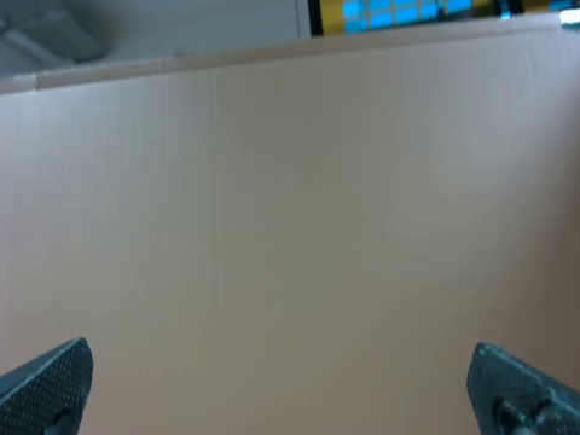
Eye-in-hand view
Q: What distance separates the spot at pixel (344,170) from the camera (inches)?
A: Roughly 26.2 inches
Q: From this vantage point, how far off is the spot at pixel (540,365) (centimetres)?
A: Roughly 59.8 centimetres
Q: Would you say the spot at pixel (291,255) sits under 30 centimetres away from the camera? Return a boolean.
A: False
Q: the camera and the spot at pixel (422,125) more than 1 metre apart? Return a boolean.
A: False
